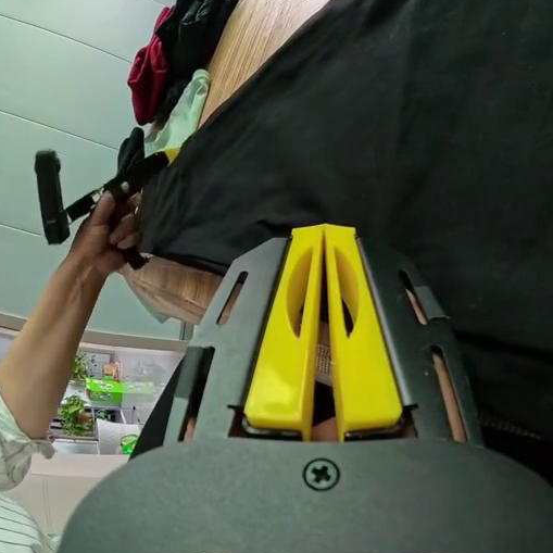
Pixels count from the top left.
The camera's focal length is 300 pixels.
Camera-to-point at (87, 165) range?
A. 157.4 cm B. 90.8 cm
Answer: A. 157.4 cm
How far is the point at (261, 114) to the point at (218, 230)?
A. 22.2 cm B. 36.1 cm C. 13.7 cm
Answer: C. 13.7 cm
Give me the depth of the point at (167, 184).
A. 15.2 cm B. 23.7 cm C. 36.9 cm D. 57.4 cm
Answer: D. 57.4 cm
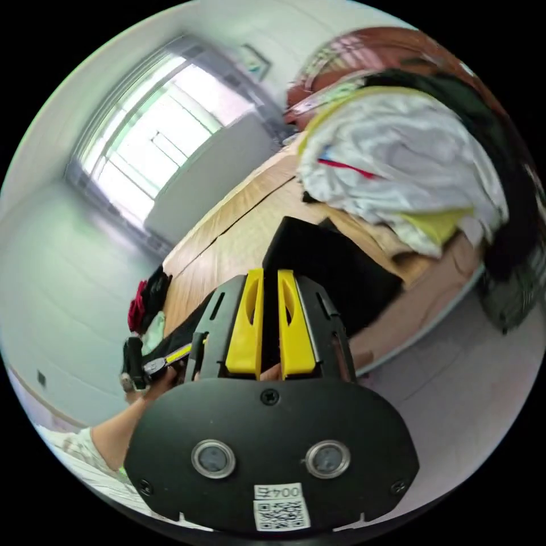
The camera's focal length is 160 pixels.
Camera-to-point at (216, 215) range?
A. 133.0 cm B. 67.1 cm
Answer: A. 133.0 cm
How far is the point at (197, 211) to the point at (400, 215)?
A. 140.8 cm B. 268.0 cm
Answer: B. 268.0 cm
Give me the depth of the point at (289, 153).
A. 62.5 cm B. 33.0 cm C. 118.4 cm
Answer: C. 118.4 cm
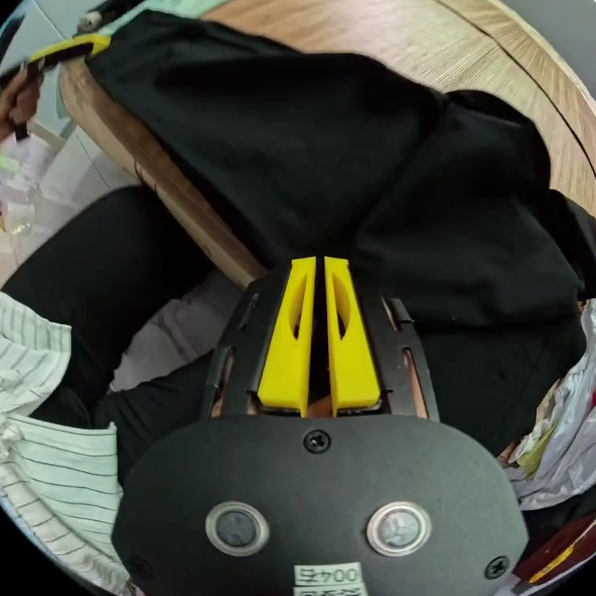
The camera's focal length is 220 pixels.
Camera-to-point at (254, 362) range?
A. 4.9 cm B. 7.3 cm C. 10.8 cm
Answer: B. 7.3 cm
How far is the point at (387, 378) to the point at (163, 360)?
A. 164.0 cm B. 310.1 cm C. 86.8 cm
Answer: C. 86.8 cm
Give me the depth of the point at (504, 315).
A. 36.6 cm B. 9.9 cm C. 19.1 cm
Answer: C. 19.1 cm
